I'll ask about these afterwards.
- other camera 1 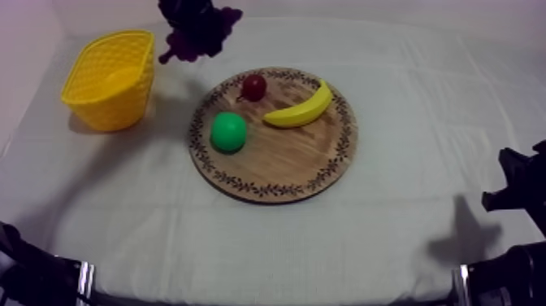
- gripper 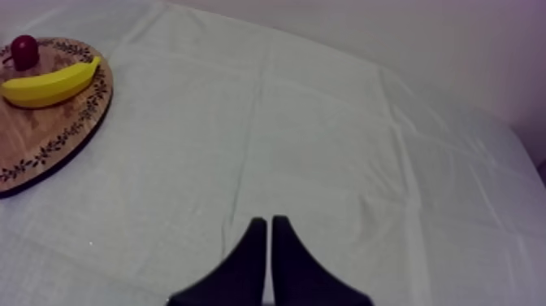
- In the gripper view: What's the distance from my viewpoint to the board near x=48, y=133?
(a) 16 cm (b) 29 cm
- b
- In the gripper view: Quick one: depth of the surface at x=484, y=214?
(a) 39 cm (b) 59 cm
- a
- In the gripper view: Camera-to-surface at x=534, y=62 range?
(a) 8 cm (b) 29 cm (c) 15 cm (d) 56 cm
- d
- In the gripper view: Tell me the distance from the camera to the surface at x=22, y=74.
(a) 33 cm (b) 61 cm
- a
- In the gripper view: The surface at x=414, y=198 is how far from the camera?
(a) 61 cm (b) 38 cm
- b
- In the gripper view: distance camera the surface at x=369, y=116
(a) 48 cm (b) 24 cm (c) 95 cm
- a
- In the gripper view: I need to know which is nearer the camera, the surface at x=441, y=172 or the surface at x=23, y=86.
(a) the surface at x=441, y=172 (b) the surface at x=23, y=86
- b
